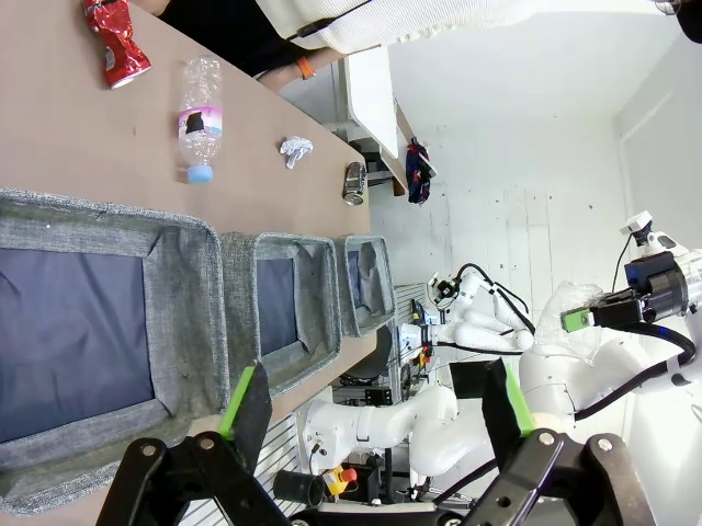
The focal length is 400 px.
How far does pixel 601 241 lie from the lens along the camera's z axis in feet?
10.960

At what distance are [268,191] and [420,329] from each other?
1697mm

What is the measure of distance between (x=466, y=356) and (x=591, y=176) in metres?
2.165

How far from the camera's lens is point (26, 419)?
0.788ft

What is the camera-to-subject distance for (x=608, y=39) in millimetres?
1874

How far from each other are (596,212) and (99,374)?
13.272ft

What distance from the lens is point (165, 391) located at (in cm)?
40.4

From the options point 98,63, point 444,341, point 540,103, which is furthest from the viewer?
point 540,103

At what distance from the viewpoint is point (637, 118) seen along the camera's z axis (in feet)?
8.635

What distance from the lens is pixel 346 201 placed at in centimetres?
103.1

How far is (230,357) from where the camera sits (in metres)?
0.487

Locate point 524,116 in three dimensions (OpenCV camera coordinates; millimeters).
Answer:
(1655, -1484, 3435)

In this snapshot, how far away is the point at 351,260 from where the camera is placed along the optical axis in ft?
3.365

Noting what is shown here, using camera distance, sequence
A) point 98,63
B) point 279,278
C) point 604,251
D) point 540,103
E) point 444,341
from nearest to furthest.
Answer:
point 98,63, point 279,278, point 444,341, point 540,103, point 604,251

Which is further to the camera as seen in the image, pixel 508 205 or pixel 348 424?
pixel 508 205

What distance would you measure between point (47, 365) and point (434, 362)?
2.766 metres

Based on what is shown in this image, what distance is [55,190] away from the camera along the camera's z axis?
29.5cm

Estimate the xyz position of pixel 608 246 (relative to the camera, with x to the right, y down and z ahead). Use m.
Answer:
(2.458, -0.224, 3.314)

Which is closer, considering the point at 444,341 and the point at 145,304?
the point at 145,304

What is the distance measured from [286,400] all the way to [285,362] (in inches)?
2.96

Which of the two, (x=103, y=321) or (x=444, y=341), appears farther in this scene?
(x=444, y=341)

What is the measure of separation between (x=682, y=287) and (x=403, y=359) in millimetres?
1822

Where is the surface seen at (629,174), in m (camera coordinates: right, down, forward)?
(2.604, -0.896, 3.071)
